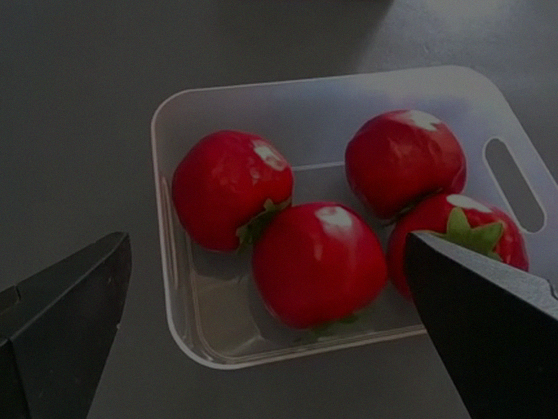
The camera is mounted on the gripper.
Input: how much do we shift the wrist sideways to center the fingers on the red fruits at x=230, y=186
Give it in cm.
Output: left: 1.5 cm
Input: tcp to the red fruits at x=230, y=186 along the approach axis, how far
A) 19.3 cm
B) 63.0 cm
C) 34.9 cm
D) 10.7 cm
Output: D
